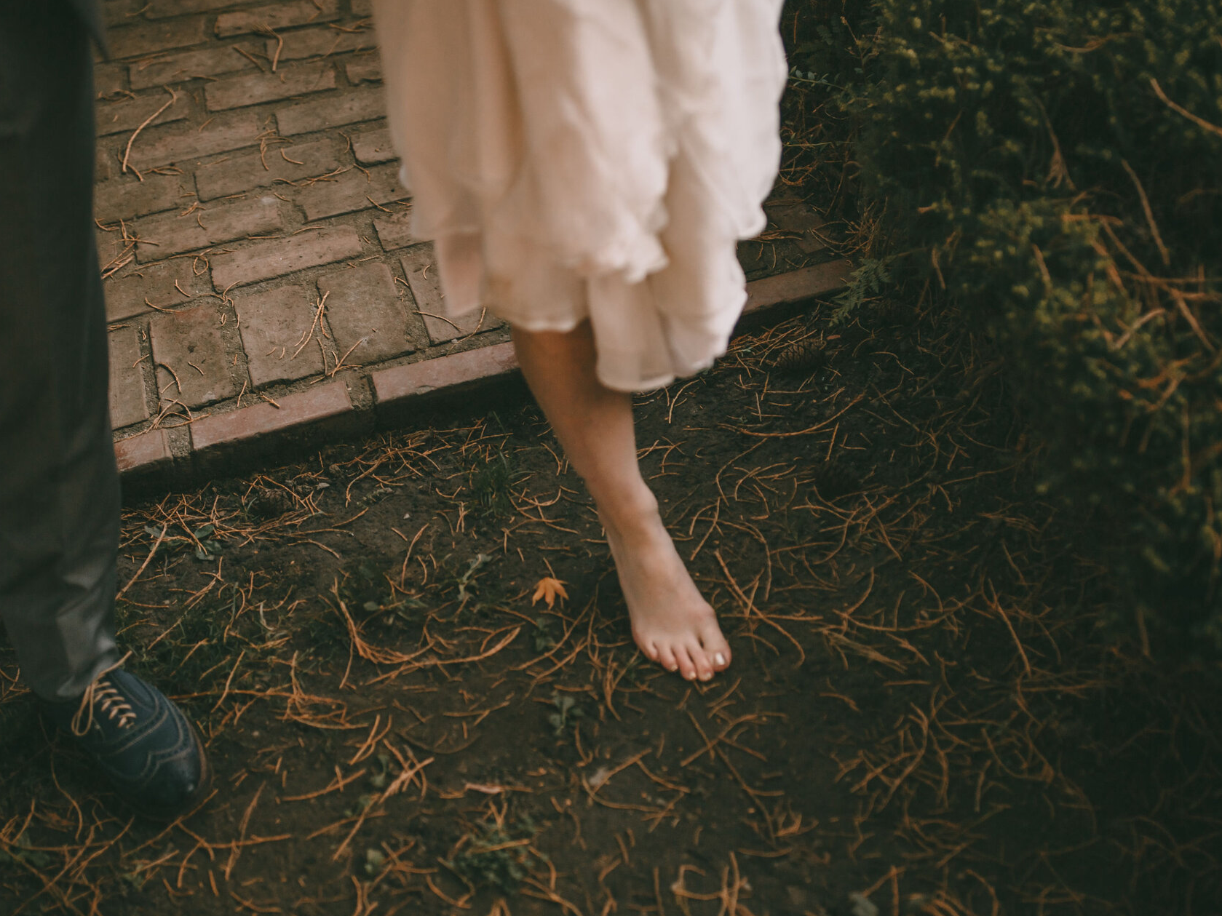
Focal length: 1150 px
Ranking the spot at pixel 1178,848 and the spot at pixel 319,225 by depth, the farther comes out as the spot at pixel 319,225.
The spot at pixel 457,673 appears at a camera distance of 1.38 m.
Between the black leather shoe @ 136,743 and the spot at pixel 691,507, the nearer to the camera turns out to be the black leather shoe @ 136,743.
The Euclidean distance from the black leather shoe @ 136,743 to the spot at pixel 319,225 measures 0.93 m.
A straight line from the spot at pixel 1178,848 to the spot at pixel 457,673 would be 0.80 m long.
